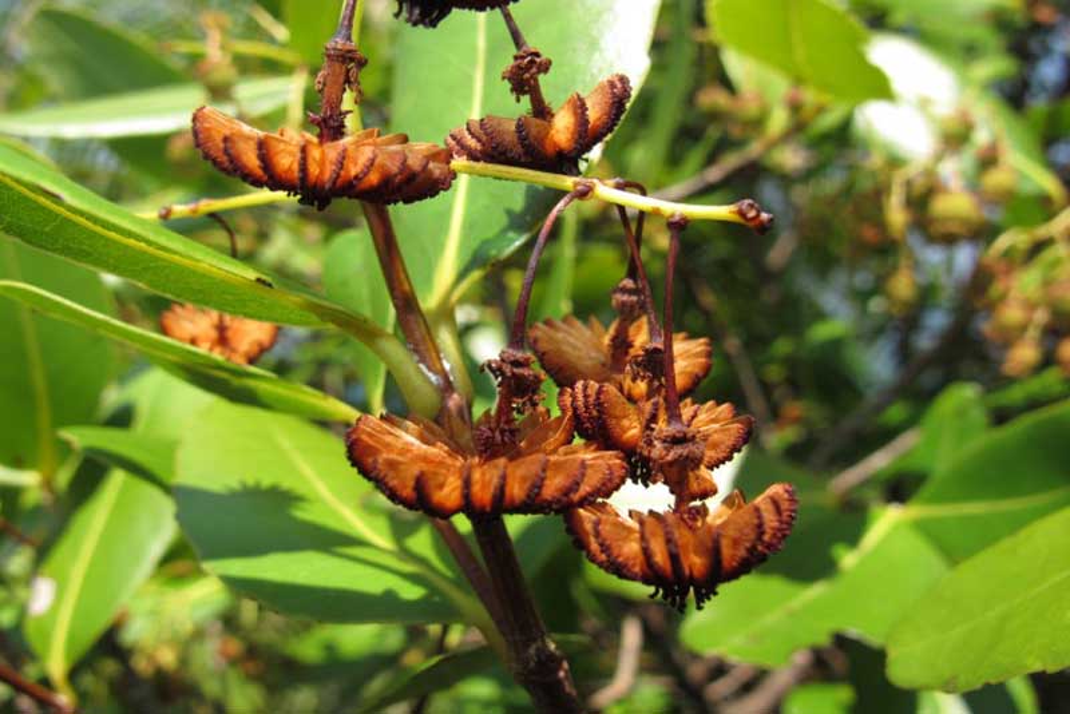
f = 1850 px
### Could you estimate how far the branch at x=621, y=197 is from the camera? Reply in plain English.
That's 12.8 cm.

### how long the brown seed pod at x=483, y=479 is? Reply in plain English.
Roughly 1.8 cm.

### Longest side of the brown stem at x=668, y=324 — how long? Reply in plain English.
Roughly 1.5 cm.

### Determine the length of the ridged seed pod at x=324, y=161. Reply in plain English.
It's about 1.8 cm long.

